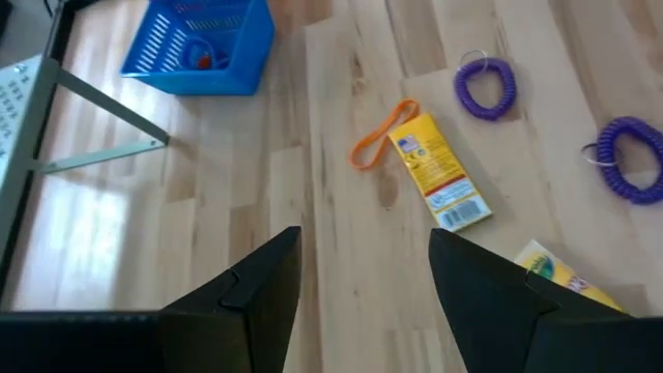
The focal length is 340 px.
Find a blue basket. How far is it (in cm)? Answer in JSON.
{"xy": [229, 25], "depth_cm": 39.8}
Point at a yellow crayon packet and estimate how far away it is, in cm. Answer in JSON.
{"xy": [535, 258], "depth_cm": 21.5}
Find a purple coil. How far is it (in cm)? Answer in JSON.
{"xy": [489, 63], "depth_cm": 27.6}
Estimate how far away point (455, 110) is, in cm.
28.1
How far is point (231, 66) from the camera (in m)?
0.308
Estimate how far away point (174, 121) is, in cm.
39.4
